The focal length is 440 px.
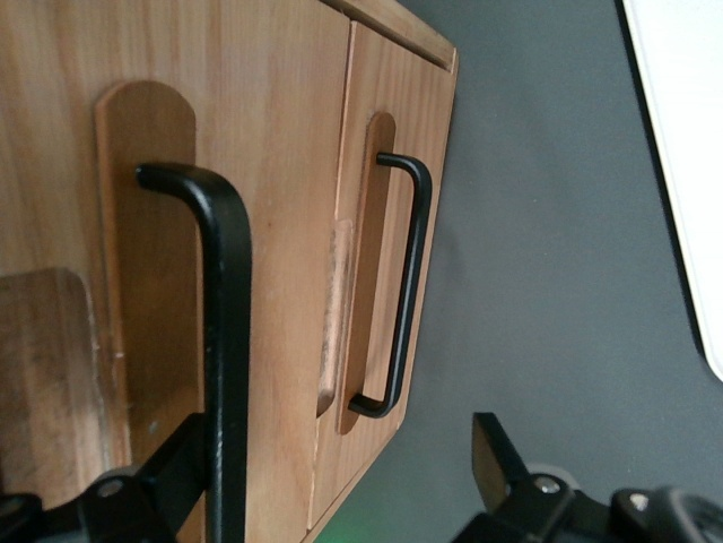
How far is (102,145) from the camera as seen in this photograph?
0.109 m

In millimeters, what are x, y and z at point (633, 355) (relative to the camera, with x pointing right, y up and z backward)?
(204, -64, -331)

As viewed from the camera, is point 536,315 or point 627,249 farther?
point 536,315

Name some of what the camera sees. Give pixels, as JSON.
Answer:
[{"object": "long black wire handle", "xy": [226, 339]}]

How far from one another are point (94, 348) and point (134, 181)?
0.157 ft

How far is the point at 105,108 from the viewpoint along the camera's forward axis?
0.108 meters

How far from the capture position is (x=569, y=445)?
0.370 meters

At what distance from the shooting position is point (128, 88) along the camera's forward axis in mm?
112

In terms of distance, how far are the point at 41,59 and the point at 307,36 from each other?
10.3 centimetres

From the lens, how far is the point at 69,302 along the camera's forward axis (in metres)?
0.112

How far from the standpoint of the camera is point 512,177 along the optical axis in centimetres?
34.3

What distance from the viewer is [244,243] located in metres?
0.118

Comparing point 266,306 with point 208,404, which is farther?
point 266,306

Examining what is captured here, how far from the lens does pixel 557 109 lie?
0.317m

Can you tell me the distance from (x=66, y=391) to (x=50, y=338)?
1.7 cm

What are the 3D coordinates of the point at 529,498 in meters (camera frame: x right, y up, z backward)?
(0.034, -0.048, -0.091)

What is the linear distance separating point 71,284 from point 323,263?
126 mm

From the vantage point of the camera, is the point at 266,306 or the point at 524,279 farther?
the point at 524,279
